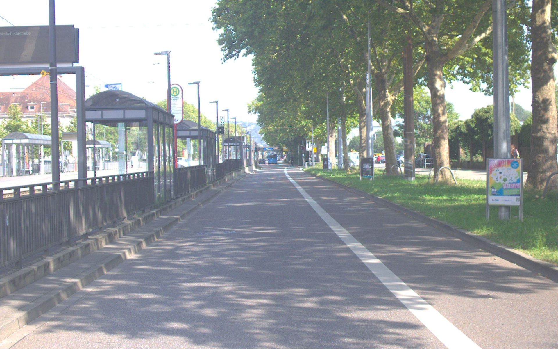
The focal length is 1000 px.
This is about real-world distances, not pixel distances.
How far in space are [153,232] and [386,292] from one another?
891 centimetres

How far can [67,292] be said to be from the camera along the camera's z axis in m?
10.9

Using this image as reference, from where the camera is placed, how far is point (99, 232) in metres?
16.6

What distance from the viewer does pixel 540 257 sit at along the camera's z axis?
13.0m

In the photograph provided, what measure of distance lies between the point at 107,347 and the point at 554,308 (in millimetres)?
4299

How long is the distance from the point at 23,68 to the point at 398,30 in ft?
117

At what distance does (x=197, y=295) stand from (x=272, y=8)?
26442mm

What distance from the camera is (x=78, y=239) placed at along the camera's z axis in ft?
47.7

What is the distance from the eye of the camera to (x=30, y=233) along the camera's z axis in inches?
463

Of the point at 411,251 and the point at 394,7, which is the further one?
the point at 394,7

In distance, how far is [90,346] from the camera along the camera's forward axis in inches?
319

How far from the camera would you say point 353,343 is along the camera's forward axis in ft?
26.3

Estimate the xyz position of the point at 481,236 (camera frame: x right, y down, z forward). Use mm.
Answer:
(3280, 1035, 15969)

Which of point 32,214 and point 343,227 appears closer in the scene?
point 32,214

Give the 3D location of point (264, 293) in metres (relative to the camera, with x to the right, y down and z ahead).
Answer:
(-0.14, 1.34, 10.99)

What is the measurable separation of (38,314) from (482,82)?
2282 inches

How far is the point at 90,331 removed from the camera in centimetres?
878

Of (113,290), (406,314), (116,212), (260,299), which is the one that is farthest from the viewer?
(116,212)

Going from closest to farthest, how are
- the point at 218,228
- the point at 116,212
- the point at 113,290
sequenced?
the point at 113,290, the point at 116,212, the point at 218,228

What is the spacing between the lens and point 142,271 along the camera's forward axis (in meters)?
13.6

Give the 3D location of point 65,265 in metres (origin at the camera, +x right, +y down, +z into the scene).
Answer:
(-2.77, 1.22, 13.02)

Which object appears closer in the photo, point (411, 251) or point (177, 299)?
point (177, 299)

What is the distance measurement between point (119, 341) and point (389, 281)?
4349mm
